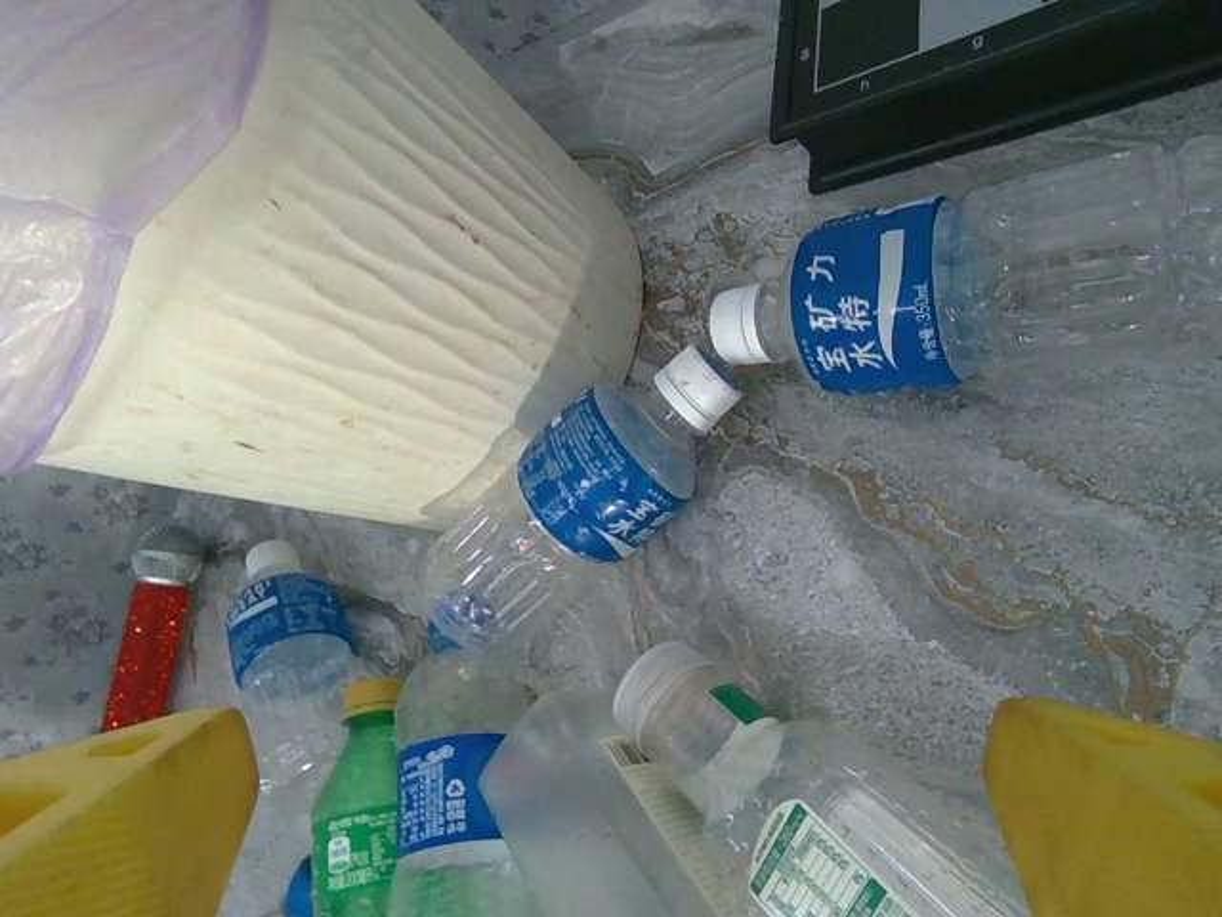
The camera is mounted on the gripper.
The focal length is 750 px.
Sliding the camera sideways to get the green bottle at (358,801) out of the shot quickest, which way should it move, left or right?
right

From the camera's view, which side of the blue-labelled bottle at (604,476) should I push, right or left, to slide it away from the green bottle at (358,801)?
left

